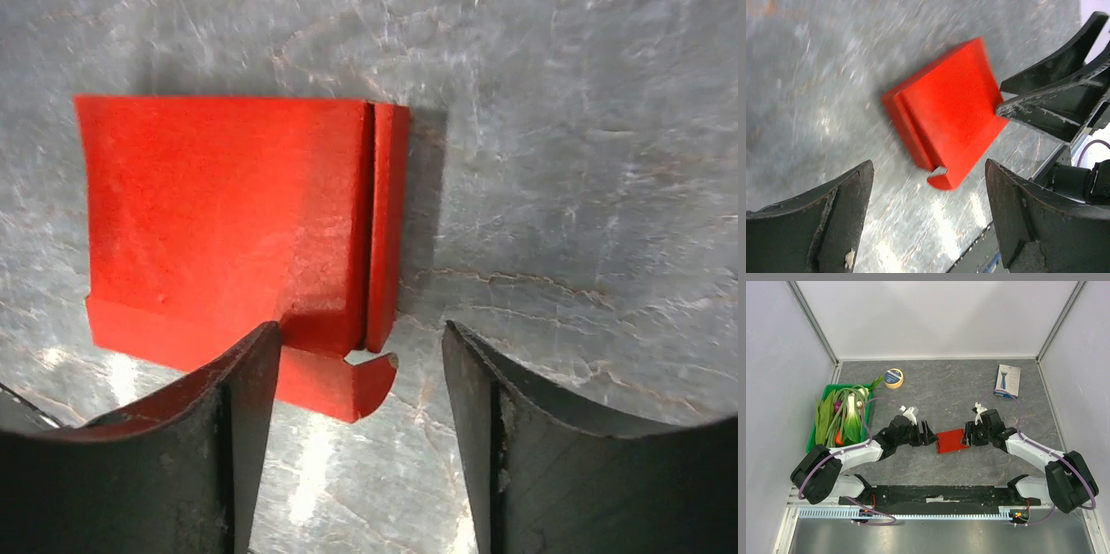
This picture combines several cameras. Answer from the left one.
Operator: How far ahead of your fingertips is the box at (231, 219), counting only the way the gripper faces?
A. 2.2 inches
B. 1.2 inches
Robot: B. 1.2 inches
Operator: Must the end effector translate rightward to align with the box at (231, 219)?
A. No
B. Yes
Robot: A. No
